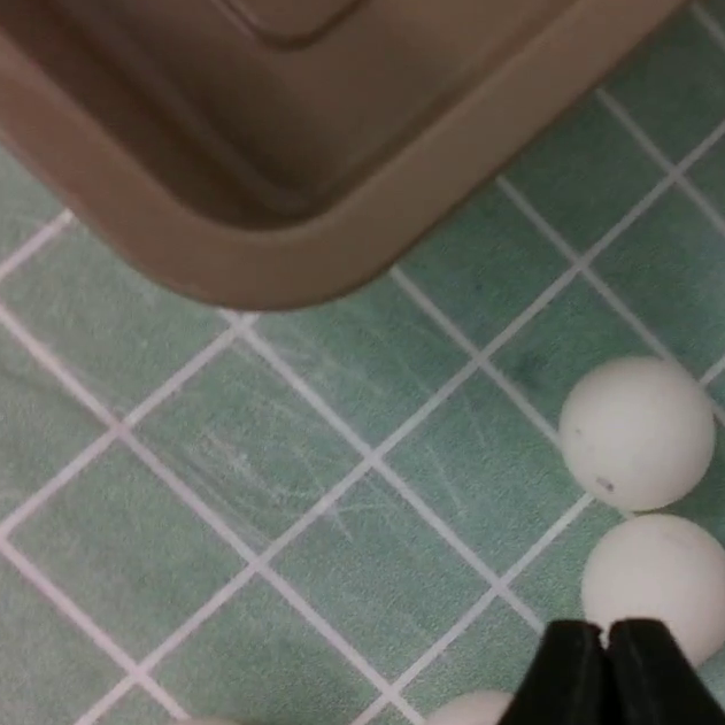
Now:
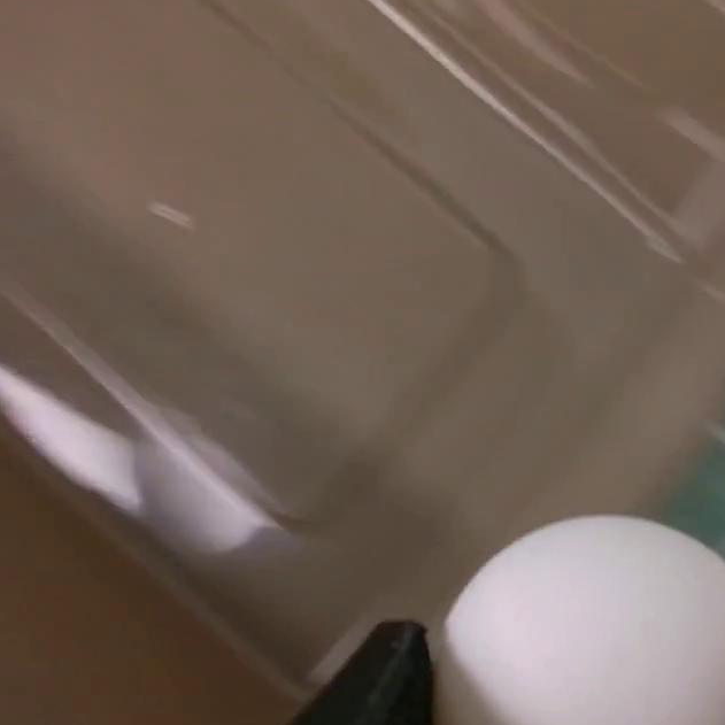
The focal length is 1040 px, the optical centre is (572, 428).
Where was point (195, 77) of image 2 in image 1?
out of view
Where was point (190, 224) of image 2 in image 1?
out of view
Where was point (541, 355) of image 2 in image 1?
out of view
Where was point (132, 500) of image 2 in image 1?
out of view
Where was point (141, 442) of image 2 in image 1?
out of view
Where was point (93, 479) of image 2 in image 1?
out of view
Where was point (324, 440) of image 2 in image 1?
out of view
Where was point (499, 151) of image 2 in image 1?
out of view
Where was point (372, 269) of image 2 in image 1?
out of view
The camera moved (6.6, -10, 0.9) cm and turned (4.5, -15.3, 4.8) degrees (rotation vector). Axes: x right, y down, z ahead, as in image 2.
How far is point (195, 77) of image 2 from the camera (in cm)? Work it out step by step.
Same point in image 1: out of view, so can't triangulate
Estimated depth ≈ 29.3 cm
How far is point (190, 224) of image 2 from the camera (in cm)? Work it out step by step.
Same point in image 1: out of view, so can't triangulate
Estimated depth ≈ 29.0 cm
